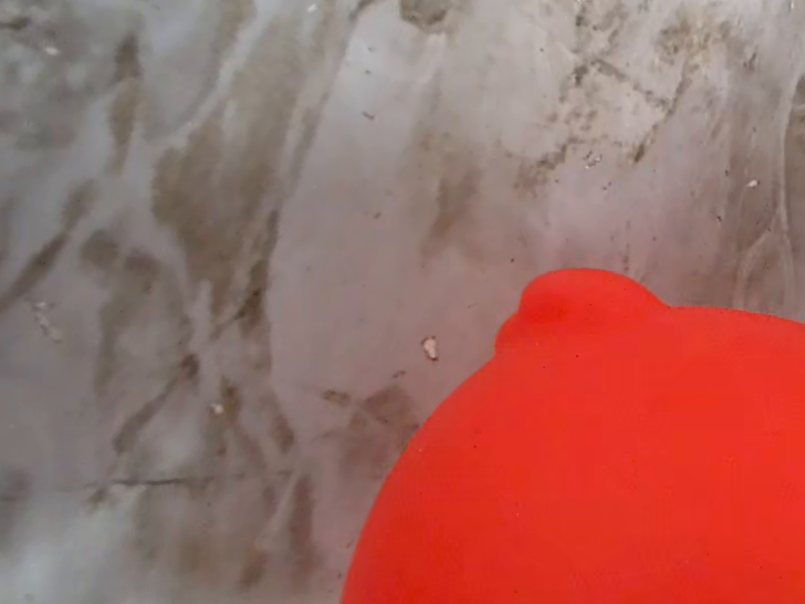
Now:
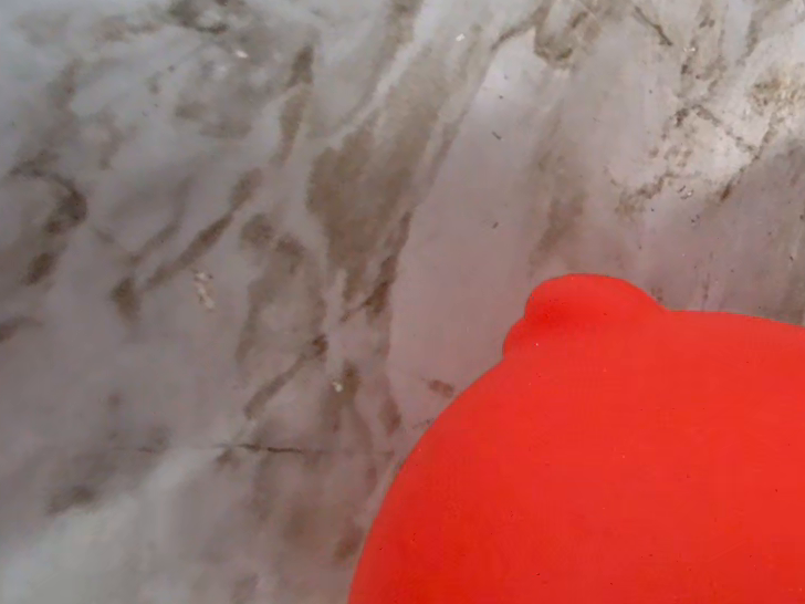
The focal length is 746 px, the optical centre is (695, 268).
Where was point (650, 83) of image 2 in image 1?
[541, 40]
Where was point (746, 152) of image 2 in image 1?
[659, 107]
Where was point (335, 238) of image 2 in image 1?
[193, 247]
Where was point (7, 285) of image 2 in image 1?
out of view
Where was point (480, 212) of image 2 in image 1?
[359, 202]
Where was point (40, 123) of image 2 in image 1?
out of view
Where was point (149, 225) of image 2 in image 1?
out of view
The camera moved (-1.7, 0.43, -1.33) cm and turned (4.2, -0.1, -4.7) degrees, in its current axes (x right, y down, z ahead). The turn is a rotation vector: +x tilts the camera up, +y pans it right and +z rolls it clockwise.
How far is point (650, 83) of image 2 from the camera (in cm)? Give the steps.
Same point in image 1: (541, 40)
Lens distortion: small, but non-square pixels can throw off triangulation
Estimated depth ≈ 16.2 cm
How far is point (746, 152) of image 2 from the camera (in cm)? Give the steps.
Same point in image 1: (659, 107)
Lens distortion: small, but non-square pixels can throw off triangulation
Estimated depth ≈ 17.3 cm
